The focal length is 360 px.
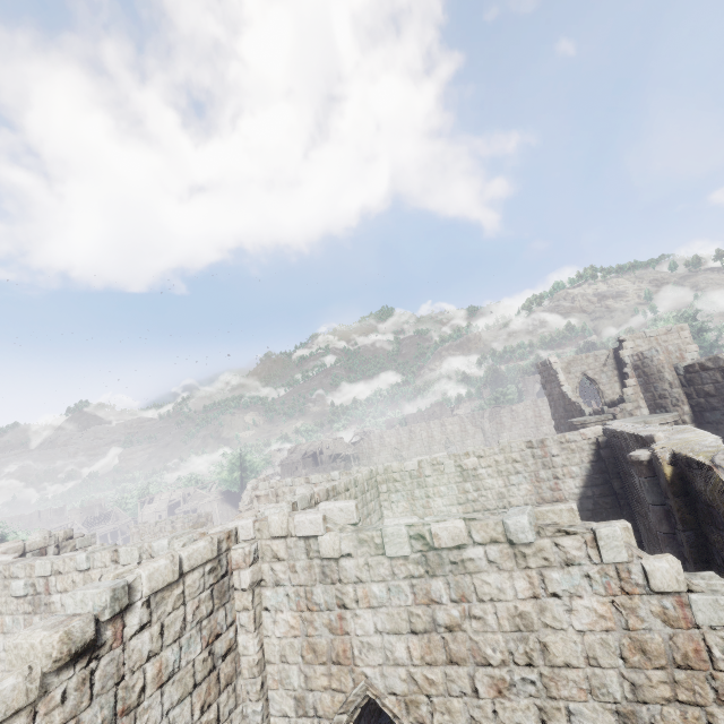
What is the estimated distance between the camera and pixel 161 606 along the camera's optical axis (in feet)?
17.9

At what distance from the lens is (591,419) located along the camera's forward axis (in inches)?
784

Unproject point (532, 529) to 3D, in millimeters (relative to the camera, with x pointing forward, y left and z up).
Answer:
(5461, -2568, -2534)

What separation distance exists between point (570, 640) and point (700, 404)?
12629 mm

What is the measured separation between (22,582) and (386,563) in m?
9.60

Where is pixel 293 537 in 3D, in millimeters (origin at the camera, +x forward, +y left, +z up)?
(6855, 1296, -3331)

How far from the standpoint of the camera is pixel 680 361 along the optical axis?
46.2ft

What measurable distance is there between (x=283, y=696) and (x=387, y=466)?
10080 mm

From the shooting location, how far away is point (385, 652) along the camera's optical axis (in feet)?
19.6

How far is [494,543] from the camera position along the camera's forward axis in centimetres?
568

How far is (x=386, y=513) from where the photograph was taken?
15539mm

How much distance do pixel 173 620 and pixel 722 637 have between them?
756cm

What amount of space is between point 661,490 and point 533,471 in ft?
17.6

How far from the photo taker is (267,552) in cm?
700

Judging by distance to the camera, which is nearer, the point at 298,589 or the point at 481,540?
the point at 481,540

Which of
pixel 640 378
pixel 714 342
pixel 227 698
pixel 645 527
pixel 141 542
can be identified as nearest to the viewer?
pixel 227 698

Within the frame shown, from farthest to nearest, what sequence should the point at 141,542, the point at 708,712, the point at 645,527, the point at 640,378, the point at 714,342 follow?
the point at 714,342 → the point at 640,378 → the point at 645,527 → the point at 141,542 → the point at 708,712

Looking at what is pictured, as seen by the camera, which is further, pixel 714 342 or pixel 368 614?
pixel 714 342

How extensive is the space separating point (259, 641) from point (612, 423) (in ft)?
46.2

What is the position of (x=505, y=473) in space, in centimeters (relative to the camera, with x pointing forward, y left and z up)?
(1434, -567, -441)

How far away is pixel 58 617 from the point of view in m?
4.69

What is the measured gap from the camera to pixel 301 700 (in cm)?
631

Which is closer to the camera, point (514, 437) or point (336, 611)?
point (336, 611)
